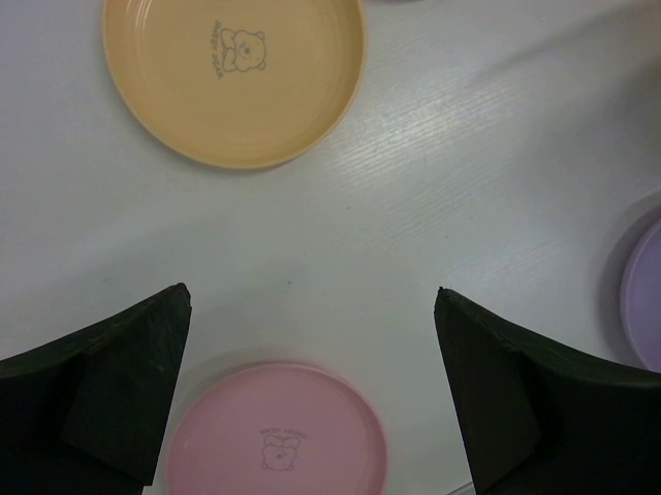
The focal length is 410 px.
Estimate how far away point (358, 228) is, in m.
0.362
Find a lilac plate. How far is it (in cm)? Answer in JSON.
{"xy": [641, 283], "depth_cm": 40.0}
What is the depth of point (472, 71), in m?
0.358
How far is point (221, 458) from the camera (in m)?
0.369
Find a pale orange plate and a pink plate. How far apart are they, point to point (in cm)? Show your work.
Pale orange plate: pixel (240, 83), depth ≈ 33.5 cm
Pink plate: pixel (279, 428), depth ≈ 37.3 cm
Difference across the image ≈ 30.6 cm
Depth difference = 37.3 − 33.5 = 3.8 cm
Straight-line distance = √(difference across the image² + depth difference²) = √(30.6² + 3.8²) = 30.8 cm
